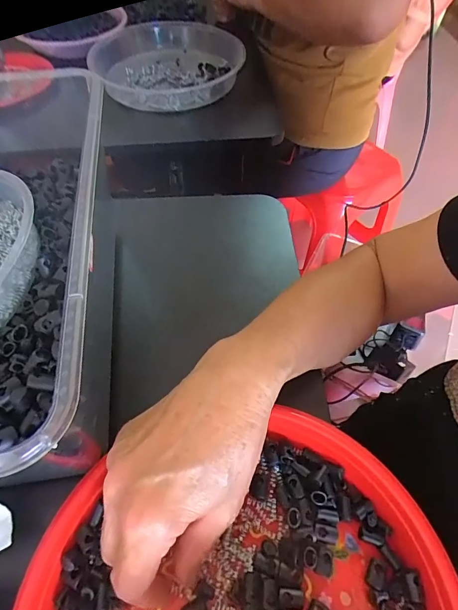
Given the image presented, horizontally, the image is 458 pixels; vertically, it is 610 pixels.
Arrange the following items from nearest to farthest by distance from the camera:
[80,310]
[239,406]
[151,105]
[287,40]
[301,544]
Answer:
[80,310] < [239,406] < [301,544] < [151,105] < [287,40]

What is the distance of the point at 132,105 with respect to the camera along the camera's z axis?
0.523m

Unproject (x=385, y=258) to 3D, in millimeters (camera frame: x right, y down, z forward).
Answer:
(133, -39, 306)

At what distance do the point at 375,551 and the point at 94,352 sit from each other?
9.37 inches

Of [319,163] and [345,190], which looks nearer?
[319,163]

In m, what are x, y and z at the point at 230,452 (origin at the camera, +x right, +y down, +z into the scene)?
(0.001, 0.074, 0.179)

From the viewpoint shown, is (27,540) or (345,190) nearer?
(27,540)

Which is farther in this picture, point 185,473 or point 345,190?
point 345,190

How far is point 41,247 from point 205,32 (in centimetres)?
52.1

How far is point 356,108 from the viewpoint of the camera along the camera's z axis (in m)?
0.708

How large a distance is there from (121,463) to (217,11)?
810 mm

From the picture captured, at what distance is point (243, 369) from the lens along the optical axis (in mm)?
199

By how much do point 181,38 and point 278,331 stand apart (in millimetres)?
593

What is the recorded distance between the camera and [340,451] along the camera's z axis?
0.244 metres

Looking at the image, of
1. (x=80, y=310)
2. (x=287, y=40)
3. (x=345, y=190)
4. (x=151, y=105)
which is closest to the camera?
(x=80, y=310)

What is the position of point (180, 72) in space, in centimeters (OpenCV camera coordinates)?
(-7.4, -36.0, 55.8)

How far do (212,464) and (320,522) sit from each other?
10.6 cm

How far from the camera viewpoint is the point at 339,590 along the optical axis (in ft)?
0.714

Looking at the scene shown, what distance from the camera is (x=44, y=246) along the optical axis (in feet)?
0.872

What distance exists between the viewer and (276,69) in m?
0.639

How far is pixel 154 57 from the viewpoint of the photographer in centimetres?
58.5

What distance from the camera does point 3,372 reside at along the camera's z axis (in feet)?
0.657

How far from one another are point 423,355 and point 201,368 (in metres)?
0.674
